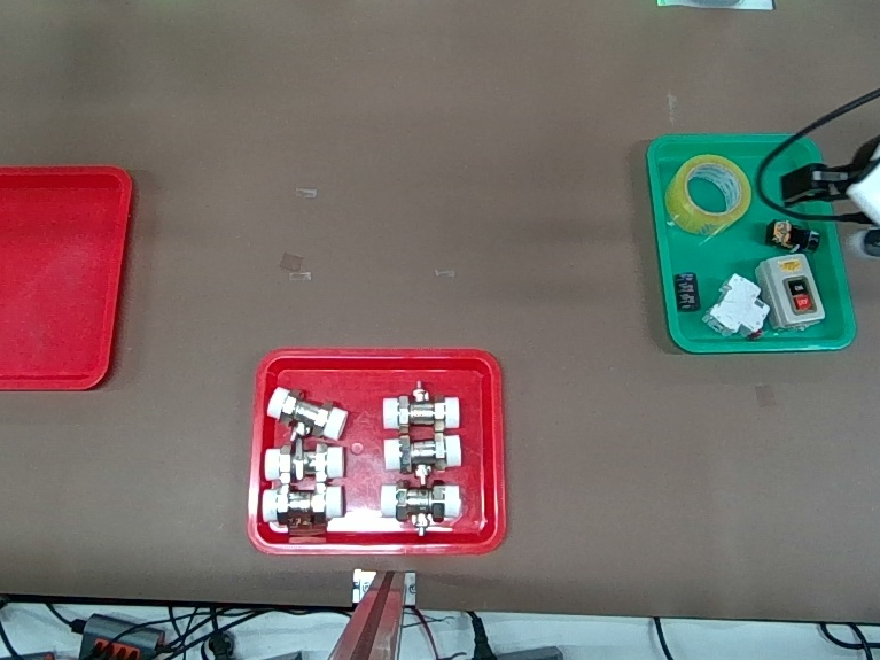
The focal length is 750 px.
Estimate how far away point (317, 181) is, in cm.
115.5
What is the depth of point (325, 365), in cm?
105.2
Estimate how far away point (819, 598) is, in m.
0.96
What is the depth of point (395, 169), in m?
1.16
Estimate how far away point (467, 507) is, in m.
1.00
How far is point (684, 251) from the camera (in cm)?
111.1
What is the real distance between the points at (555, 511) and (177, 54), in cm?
90.8
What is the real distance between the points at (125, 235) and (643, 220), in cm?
77.6
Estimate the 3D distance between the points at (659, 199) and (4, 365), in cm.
97.8
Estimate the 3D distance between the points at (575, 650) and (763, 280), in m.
0.56
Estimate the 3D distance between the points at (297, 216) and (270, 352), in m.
0.22
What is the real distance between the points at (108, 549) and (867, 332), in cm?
109.2
